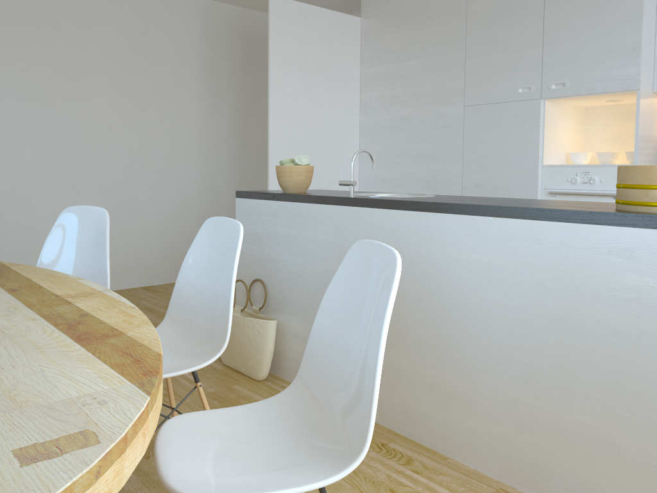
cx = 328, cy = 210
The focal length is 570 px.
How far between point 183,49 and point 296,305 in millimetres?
3413

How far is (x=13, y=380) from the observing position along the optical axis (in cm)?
89

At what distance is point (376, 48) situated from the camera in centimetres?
480

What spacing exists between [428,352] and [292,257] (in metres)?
0.91

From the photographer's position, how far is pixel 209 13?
5.47 m

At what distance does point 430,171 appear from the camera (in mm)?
4416

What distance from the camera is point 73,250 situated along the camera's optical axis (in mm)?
2513

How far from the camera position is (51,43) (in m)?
4.57

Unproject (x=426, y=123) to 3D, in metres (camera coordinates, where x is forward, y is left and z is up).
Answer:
(4.42, -0.77, 0.68)

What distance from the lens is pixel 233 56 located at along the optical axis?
18.6 feet

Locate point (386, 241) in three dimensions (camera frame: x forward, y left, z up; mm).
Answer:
(2324, -238, -127)

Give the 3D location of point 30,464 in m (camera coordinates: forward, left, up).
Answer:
(0.64, 0.34, -0.29)

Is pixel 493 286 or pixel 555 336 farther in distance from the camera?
pixel 493 286

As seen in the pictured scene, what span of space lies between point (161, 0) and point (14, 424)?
505 cm

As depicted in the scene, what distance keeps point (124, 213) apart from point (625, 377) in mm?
4352

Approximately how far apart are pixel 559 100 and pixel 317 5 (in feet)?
9.25

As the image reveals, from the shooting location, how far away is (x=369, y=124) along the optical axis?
4.90 meters

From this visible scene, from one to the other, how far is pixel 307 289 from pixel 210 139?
10.5ft

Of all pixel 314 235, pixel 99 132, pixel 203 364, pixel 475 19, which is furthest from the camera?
pixel 99 132

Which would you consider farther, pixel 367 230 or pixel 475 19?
pixel 475 19

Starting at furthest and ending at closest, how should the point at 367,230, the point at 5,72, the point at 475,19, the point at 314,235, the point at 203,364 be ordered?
the point at 5,72 > the point at 475,19 > the point at 314,235 > the point at 367,230 > the point at 203,364

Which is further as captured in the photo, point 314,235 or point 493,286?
point 314,235

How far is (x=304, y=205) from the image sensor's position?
2726mm
